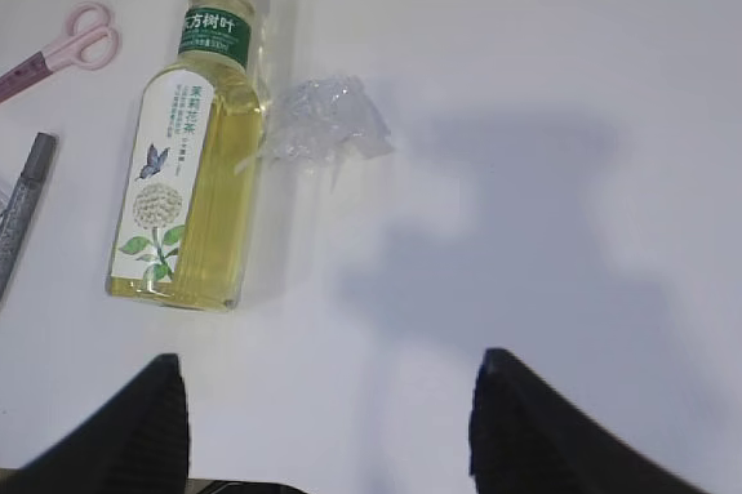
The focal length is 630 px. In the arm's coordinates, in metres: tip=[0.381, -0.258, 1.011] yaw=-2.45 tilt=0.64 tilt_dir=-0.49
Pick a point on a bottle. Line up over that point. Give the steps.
Bottle: pixel (187, 170)
Where the gripper would land: (433, 346)
Offset right in the picture ≈ -0.121 m
Offset up in the picture ≈ 0.094 m
Picture right, in the arm's axes = (cos(yaw), sin(yaw)) = (cos(-2.45), sin(-2.45)) = (-0.770, -0.638)
Picture up, in the arm's axes = (-sin(yaw), cos(yaw)) = (0.638, -0.770)
Move = offset right × picture right + offset up × picture up = -0.121 × (-0.770, -0.638) + 0.094 × (0.638, -0.770) = (0.153, 0.005) m
Goal = tip + move = (0.381, -0.258) + (0.153, 0.005) = (0.534, -0.253) m
Length of the move = √(0.153² + 0.005²) = 0.153 m
Lined up to begin with (within 0.02 m)? 0.153 ≥ 0.02, so no
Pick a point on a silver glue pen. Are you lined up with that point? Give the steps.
Silver glue pen: pixel (13, 222)
Where the gripper would land: (433, 346)
Offset right in the picture ≈ -0.274 m
Offset up in the picture ≈ 0.084 m
Picture right, in the arm's axes = (cos(yaw), sin(yaw)) = (cos(-2.45), sin(-2.45)) = (-0.770, -0.638)
Picture up, in the arm's axes = (-sin(yaw), cos(yaw)) = (0.638, -0.770)
Move = offset right × picture right + offset up × picture up = -0.274 × (-0.770, -0.638) + 0.084 × (0.638, -0.770) = (0.265, 0.110) m
Goal = tip + move = (0.381, -0.258) + (0.265, 0.110) = (0.646, -0.148) m
Length of the move = √(0.265² + 0.110²) = 0.287 m
Lined up (within 0.02 m)? 0.287 ≥ 0.02, so no
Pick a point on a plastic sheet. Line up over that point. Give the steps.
Plastic sheet: pixel (323, 119)
Where the gripper would land: (433, 346)
Offset right in the picture ≈ -0.052 m
Offset up in the picture ≈ 0.124 m
Picture right, in the arm's axes = (cos(yaw), sin(yaw)) = (cos(-2.45), sin(-2.45)) = (-0.770, -0.638)
Picture up, in the arm's axes = (-sin(yaw), cos(yaw)) = (0.638, -0.770)
Move = offset right × picture right + offset up × picture up = -0.052 × (-0.770, -0.638) + 0.124 × (0.638, -0.770) = (0.119, -0.062) m
Goal = tip + move = (0.381, -0.258) + (0.119, -0.062) = (0.500, -0.320) m
Length of the move = √(0.119² + (-0.062)²) = 0.134 m
Lined up to begin with (within 0.02 m)? 0.134 ≥ 0.02, so no
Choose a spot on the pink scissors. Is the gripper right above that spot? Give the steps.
Pink scissors: pixel (45, 54)
Where the gripper would land: (433, 346)
Offset right in the picture ≈ -0.267 m
Offset up in the picture ≈ 0.206 m
Picture right, in the arm's axes = (cos(yaw), sin(yaw)) = (cos(-2.45), sin(-2.45)) = (-0.770, -0.638)
Picture up, in the arm's axes = (-sin(yaw), cos(yaw)) = (0.638, -0.770)
Move = offset right × picture right + offset up × picture up = -0.267 × (-0.770, -0.638) + 0.206 × (0.638, -0.770) = (0.337, 0.012) m
Goal = tip + move = (0.381, -0.258) + (0.337, 0.012) = (0.718, -0.246) m
Length of the move = √(0.337² + 0.012²) = 0.337 m
Lined up (within 0.02 m)? 0.337 ≥ 0.02, so no
